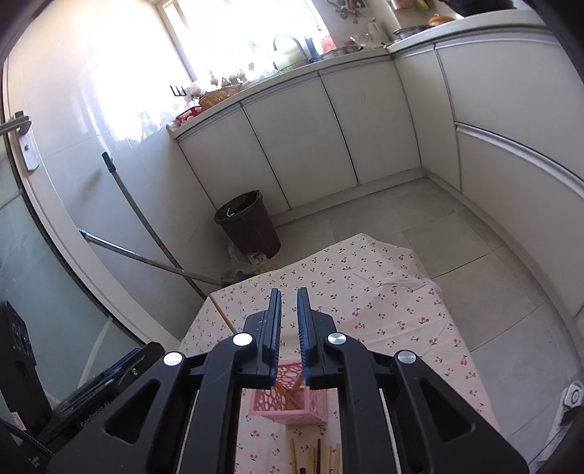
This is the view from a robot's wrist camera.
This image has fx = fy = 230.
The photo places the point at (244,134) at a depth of 101.1 centimetres.
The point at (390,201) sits 108.0 centimetres from the camera.
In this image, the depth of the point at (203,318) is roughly 54.5 centimetres.
